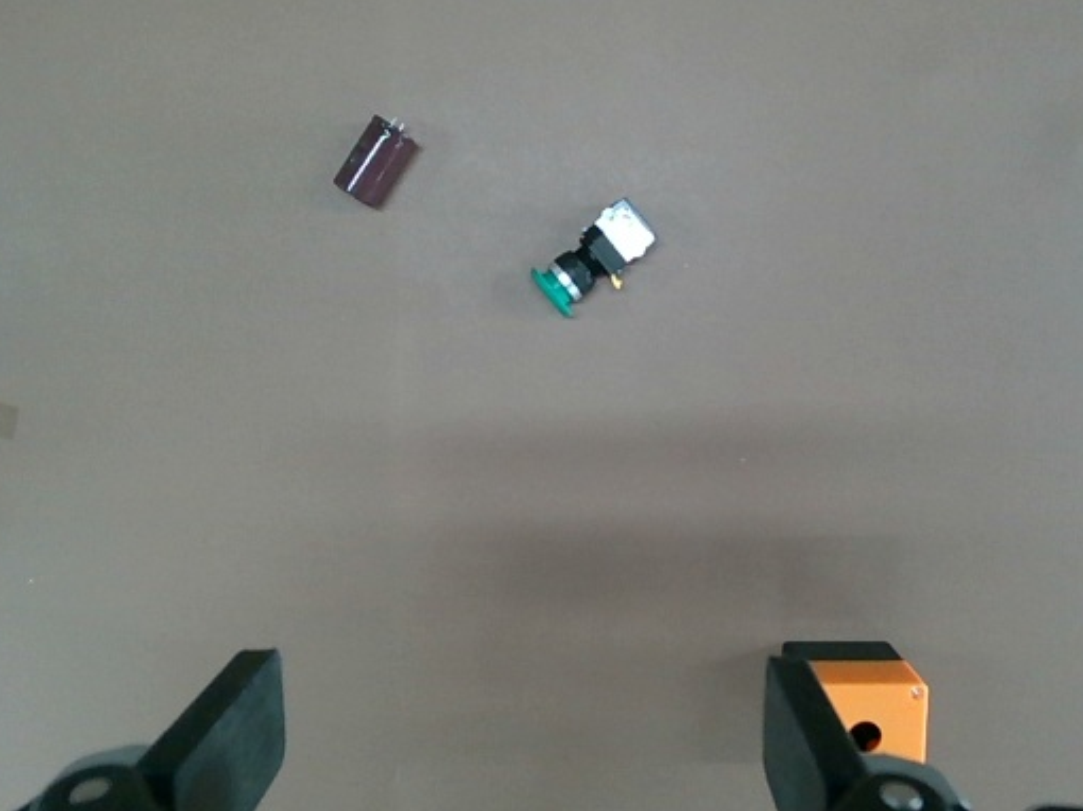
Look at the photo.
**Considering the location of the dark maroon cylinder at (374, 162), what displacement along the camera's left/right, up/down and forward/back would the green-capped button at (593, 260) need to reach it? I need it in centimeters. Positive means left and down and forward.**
[13.8, -6.1, -0.5]

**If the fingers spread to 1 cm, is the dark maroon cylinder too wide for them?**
Yes.

